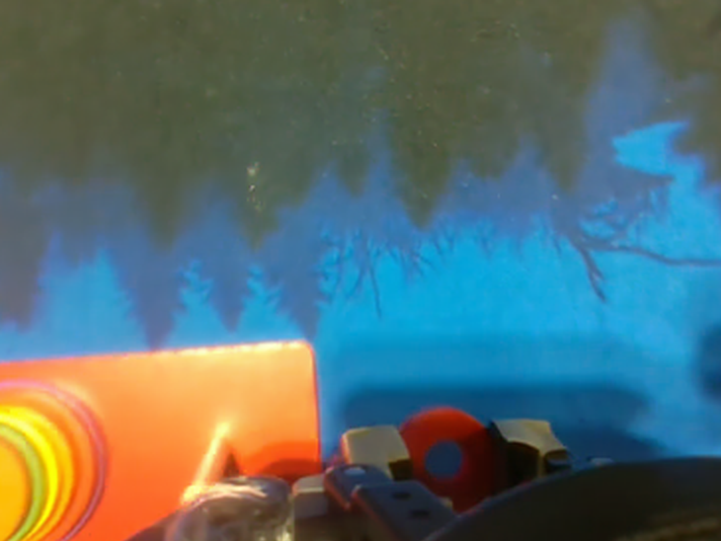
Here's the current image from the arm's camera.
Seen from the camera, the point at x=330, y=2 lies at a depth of 0.29 m.
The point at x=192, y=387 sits 0.27 m from the camera.
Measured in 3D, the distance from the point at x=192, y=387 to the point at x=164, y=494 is 0.03 m.
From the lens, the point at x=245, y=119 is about 0.28 m away.
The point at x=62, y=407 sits 0.25 m from the camera.
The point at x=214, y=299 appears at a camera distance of 0.28 m.
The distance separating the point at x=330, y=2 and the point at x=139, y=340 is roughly 0.12 m.
